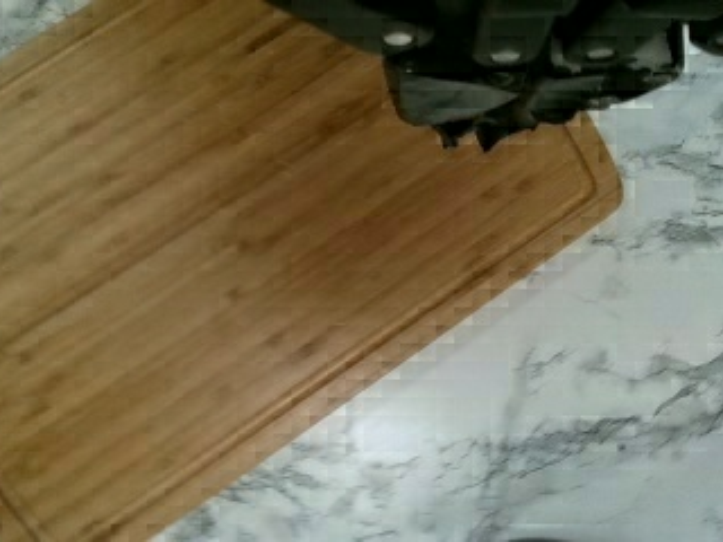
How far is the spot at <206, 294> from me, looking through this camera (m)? 0.401 m
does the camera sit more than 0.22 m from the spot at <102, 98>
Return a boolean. True
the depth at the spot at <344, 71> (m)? 0.427 m
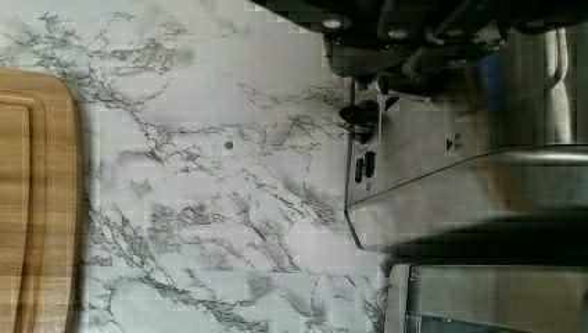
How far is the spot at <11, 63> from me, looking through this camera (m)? 0.282 m
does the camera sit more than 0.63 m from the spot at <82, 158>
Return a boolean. False
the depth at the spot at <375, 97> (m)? 0.268 m
